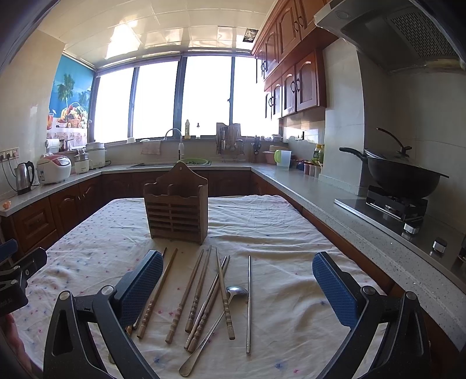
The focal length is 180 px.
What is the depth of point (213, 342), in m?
0.170
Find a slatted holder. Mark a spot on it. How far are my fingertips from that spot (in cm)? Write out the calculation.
Where the fingertips would meet: at (238, 249), depth ≈ 12.9 cm
Slatted holder: at (175, 200), depth ≈ 38.4 cm
Forward = object depth - fingertip depth = 38.4 - 12.9 = 25.5 cm
Right of the fingertips ≈ -13.7 cm
Down from the fingertips ≈ -3.5 cm
Straight-line distance = √(forward² + right² + down²) = √(25.5² + (-13.7)² + (-3.5)²) = 29.2 cm
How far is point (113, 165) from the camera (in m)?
1.812
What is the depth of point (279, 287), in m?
0.275
